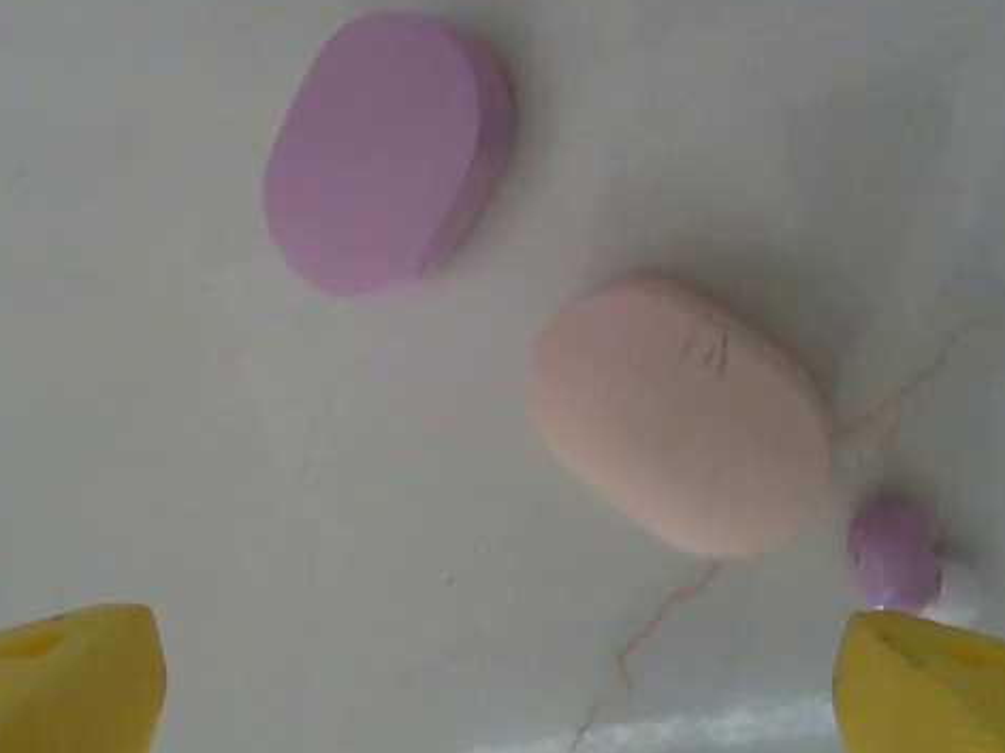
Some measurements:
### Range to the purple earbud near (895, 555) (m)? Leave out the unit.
0.159

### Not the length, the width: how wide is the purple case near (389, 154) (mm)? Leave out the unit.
44

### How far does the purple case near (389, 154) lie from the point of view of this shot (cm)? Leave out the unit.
16.1

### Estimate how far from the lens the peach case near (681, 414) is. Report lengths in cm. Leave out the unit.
15.0

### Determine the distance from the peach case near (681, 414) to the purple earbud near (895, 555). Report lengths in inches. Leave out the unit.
2.0

